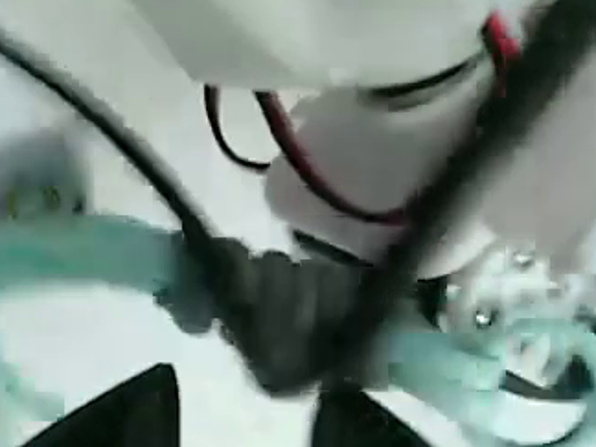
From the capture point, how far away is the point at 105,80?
0.301 metres

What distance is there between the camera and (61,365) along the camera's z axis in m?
0.282

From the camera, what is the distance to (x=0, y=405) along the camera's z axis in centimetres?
27.2

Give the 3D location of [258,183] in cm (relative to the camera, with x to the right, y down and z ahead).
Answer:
(-1.6, -1.6, 32.6)

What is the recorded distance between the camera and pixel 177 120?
313mm

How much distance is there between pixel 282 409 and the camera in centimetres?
32.2

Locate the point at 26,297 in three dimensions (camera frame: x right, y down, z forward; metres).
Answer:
(-0.093, 0.025, 0.278)

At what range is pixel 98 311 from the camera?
290 millimetres

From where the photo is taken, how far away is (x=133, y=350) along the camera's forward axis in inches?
11.62

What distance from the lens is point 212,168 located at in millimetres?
319

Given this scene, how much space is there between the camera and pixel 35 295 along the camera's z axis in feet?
0.920
